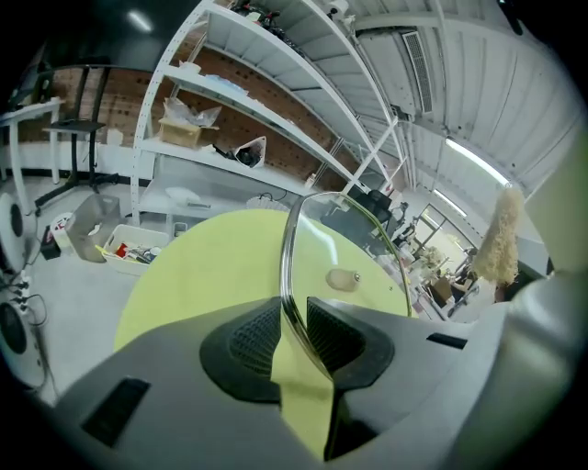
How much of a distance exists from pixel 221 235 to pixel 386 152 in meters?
3.045

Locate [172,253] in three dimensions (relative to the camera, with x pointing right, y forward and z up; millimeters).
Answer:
(-134, 121, -27)

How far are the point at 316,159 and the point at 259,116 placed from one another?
107.9 cm

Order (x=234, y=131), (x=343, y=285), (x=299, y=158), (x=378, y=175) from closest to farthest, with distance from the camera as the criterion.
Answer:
(x=343, y=285) → (x=234, y=131) → (x=299, y=158) → (x=378, y=175)

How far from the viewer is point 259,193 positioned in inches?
70.47

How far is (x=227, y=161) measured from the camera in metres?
0.844

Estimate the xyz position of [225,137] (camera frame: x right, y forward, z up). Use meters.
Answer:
(-0.722, 1.198, 0.963)

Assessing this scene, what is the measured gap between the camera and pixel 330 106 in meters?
1.021

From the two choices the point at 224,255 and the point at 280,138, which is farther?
the point at 280,138

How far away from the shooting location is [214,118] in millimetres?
663

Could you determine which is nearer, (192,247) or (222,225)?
(192,247)

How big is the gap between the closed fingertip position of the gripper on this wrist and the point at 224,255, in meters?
0.111

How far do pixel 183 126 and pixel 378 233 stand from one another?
1014 mm

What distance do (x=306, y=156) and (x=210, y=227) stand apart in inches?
78.82

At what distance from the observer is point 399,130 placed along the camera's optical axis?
6.755ft

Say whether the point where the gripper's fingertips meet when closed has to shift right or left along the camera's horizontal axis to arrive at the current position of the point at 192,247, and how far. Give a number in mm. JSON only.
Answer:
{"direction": "left", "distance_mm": 130}

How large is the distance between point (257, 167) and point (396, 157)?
243.8cm

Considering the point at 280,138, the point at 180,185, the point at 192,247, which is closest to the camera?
the point at 192,247

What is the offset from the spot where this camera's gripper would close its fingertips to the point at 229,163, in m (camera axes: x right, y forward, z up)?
(-0.452, 0.726, 0.499)

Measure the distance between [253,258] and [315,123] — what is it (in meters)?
2.021

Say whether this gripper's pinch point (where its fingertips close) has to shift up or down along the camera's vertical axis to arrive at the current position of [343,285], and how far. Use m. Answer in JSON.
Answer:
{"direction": "down", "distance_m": 0.027}

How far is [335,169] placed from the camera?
2236mm

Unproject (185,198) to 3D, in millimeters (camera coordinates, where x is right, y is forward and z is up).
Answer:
(-797, 841, 223)

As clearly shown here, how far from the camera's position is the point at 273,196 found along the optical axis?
1.932 meters

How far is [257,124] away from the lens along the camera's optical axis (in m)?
1.262

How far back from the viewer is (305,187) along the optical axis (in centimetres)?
145.9

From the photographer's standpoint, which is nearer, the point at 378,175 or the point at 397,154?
the point at 397,154
